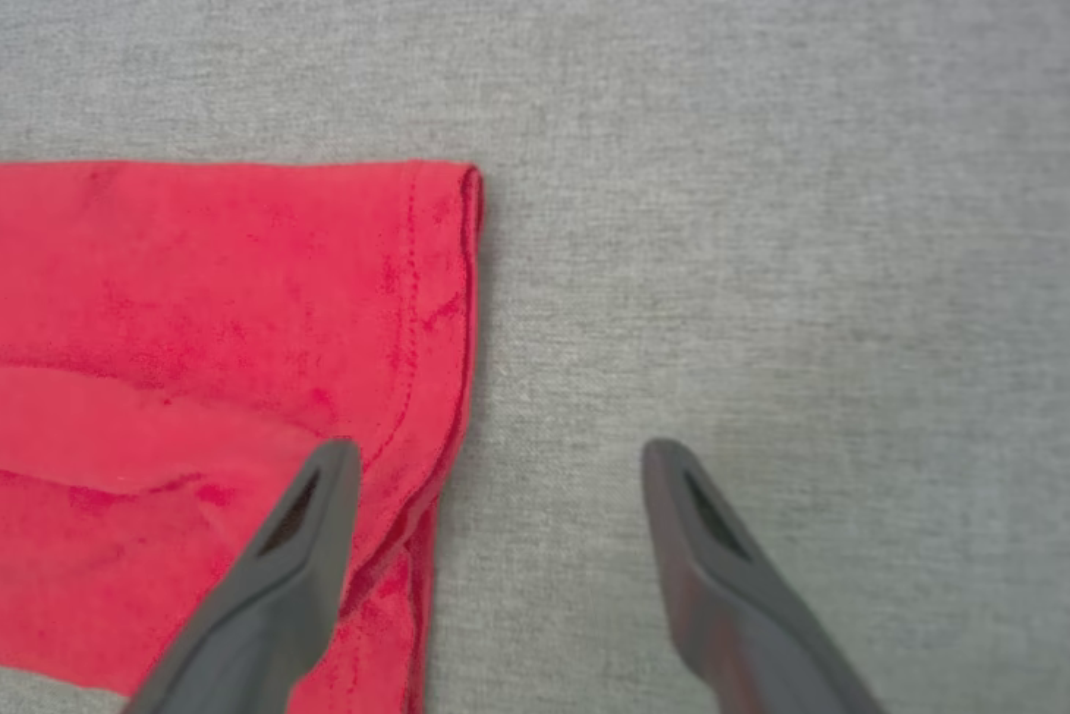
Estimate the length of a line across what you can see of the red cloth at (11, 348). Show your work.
Actual size ≈ 14.2 cm
Edges: (2, 663), (17, 165)
Size in the image = √((17 - 2)² + (663 - 165)²) = 498 px
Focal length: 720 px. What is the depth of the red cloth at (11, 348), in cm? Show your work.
Depth = focal length × actual size / size in the image = 720 × 14.2 / 498 = 20.5 cm
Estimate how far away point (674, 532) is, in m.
0.090
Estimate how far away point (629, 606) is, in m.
0.163
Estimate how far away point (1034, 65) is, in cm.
15.6
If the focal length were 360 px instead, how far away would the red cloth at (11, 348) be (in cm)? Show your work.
Depth = focal length × actual size / size in the image = 360 × 14.2 / 498 = 10.3 cm
